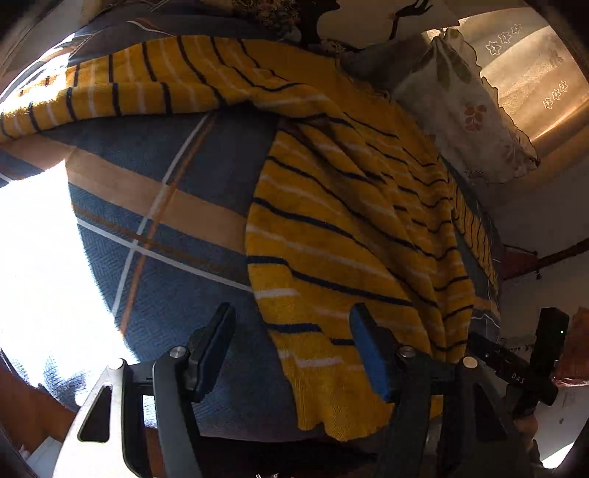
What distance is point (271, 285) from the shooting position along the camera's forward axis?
5.30 inches

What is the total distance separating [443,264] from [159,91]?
14.20 inches

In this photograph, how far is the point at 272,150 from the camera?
17.3 cm

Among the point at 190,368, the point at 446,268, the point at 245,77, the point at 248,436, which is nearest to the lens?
the point at 190,368

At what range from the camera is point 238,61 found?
187 mm

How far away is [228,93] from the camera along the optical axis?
154mm

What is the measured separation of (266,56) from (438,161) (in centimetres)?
38.9

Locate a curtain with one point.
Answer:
(534, 84)

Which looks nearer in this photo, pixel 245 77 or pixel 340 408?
pixel 340 408

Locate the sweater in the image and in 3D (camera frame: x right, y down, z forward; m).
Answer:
(342,227), at (0.039, -0.015, 0.175)

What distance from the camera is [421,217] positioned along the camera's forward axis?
261 millimetres

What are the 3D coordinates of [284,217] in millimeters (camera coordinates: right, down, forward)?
(-6, -21, 158)

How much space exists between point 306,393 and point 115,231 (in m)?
0.154

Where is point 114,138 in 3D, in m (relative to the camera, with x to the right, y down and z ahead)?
(-0.133, -0.080, 0.114)

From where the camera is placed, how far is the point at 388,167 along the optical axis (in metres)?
0.252

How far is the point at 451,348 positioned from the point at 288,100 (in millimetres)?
314

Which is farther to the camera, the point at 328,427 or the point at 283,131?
the point at 283,131

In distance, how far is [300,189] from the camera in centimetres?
17.2

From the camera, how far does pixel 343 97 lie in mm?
265
